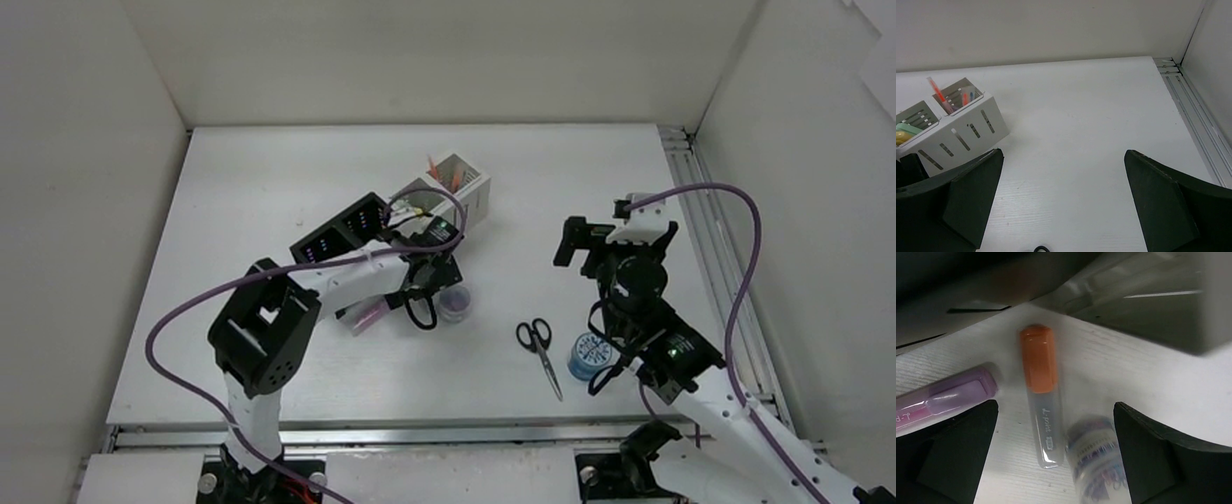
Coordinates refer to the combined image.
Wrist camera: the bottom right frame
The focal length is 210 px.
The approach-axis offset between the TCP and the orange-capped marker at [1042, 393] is 8 mm.
